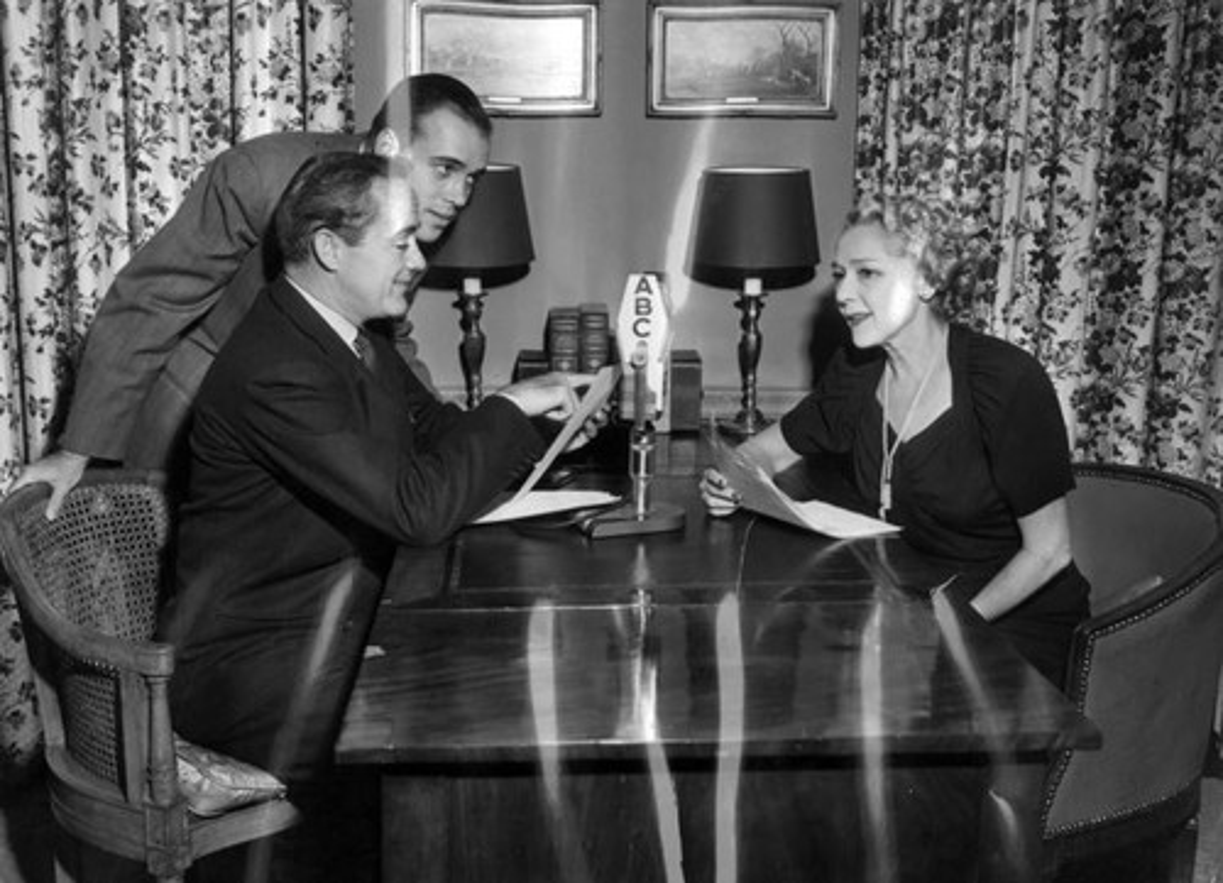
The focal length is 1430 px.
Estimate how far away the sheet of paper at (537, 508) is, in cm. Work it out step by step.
Edge pixels: (471, 522), (621, 498)
Real span ≈ 29.0 cm
Apparent span = √((621 - 471)² + (522 - 498)²) = 152 px
Distance from the camera = focal length × real span / apparent span = 1430 × 29.0 / 152 = 272.8 cm
